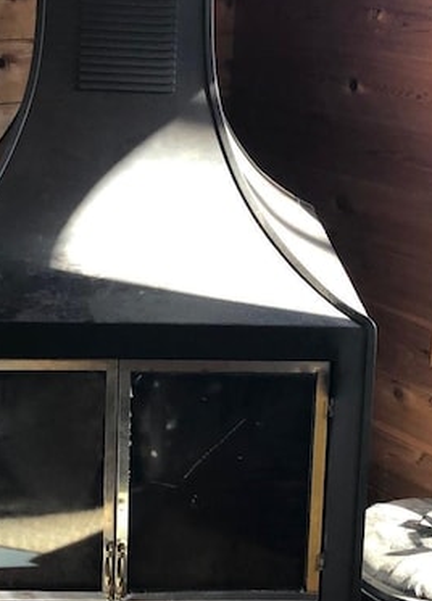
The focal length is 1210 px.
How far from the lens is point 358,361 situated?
1.69m

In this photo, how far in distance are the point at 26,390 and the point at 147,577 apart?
335 millimetres

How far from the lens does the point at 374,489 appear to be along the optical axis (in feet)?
8.10

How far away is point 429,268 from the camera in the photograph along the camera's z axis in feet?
7.43

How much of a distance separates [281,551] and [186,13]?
2.66ft

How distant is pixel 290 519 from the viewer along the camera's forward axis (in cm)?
178

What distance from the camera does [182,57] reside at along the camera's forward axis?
1836 mm

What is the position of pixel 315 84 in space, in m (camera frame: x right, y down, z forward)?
(0.20, -0.43, 2.41)

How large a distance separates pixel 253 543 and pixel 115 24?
31.2 inches

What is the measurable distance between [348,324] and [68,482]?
450 mm

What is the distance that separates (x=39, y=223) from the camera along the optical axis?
5.70 feet

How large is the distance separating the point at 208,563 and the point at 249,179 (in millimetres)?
568

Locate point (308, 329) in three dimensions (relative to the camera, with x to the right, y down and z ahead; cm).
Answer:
(12, 4, 166)

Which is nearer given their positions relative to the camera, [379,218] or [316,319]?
[316,319]

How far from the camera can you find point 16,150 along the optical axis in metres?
1.78

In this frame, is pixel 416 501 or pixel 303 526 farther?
pixel 416 501

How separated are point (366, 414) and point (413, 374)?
0.64 m

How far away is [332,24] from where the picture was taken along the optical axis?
92.4 inches

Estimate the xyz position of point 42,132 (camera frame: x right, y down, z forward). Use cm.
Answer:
(-26, -25, 179)

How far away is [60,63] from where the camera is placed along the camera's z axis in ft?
5.93

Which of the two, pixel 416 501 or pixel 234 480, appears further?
pixel 416 501
